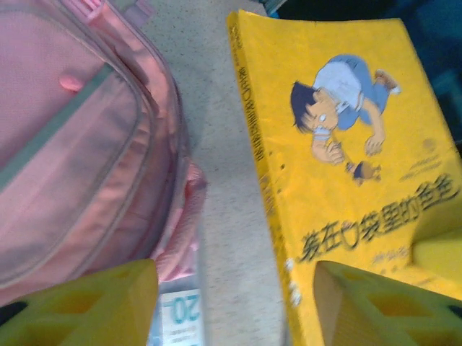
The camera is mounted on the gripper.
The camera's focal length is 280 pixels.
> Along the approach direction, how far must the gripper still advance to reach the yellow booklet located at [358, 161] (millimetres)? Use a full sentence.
The approach-axis offset between the TCP and the yellow booklet located at [358, 161] is 103 mm.
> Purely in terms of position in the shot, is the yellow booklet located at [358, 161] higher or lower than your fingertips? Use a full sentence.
In the shot, the yellow booklet located at [358, 161] appears higher than the fingertips.
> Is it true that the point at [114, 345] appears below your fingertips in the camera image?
Yes.
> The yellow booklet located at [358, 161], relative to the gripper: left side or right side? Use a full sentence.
The side of the gripper that the yellow booklet located at [358, 161] is on is the right.
